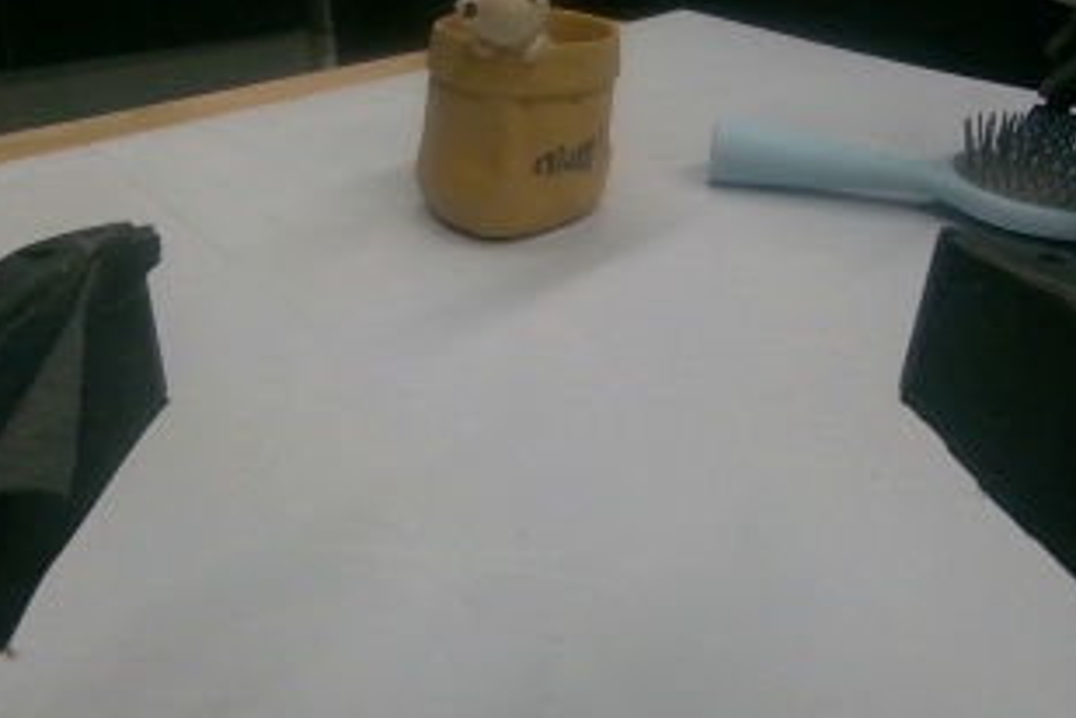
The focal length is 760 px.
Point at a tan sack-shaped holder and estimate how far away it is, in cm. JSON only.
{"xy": [517, 116], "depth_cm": 27.9}
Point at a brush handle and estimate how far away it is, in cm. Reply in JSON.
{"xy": [764, 155], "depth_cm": 34.4}
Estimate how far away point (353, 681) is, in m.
0.149
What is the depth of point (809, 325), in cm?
26.5
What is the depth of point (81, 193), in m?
0.334
